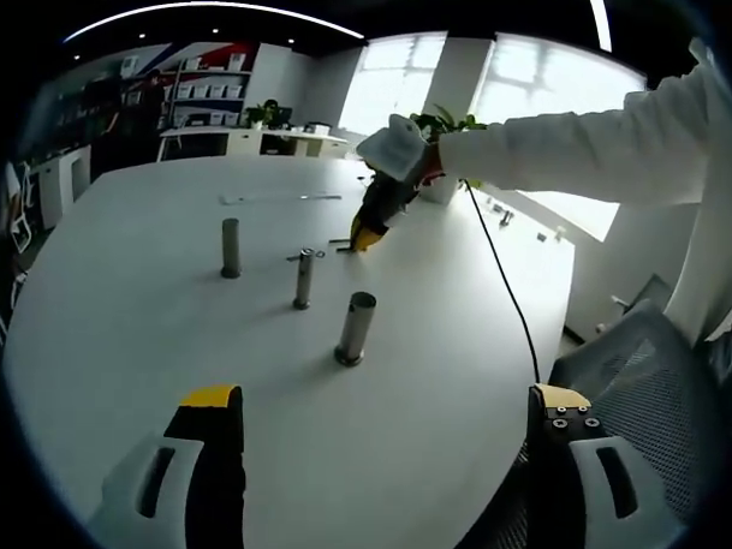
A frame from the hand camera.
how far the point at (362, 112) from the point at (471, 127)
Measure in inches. Straight line: 134.7 inches.
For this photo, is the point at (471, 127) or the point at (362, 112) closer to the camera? I'd say the point at (471, 127).
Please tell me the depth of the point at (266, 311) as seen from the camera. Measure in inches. About 9.3 inches from the camera.
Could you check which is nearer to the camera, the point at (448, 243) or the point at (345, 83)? The point at (448, 243) sits closer.
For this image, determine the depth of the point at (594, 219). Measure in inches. 60.2 inches, roughly.
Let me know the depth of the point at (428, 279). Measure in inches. Close to 14.7 inches.
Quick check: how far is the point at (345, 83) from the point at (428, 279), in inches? About 182.5 inches.
